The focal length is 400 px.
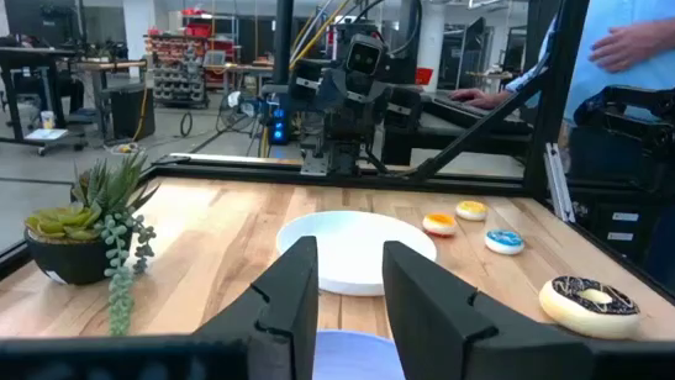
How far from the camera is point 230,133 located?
3736 millimetres

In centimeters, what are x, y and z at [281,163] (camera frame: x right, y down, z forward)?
(-11.6, -5.5, 82.6)

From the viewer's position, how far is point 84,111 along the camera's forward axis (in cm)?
378.2

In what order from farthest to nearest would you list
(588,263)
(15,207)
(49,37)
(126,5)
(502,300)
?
(126,5)
(49,37)
(15,207)
(588,263)
(502,300)

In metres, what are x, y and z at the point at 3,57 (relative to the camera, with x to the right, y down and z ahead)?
(-2.745, -1.090, 3.110)

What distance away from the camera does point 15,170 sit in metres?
2.913

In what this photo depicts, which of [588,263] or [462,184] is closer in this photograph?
[588,263]

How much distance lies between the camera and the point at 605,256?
0.556m

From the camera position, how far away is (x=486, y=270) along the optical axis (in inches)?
19.52

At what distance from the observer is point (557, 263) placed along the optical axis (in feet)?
1.724

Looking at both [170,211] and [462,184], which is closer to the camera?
[170,211]

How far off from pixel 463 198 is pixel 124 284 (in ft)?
1.896

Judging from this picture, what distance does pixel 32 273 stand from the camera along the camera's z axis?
0.423 meters

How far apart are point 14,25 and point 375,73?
13.304 feet

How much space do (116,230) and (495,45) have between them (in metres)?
4.282

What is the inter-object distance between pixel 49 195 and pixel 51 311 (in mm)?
2766

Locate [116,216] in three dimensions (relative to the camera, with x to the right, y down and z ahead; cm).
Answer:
(-23.3, 2.8, 41.0)

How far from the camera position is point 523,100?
0.730 meters

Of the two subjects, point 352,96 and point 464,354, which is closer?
point 464,354

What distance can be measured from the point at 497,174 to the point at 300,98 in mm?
454

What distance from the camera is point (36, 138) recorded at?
3330 mm

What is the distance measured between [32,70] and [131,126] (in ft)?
3.113

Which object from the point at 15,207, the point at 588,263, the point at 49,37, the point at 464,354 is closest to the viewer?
the point at 464,354
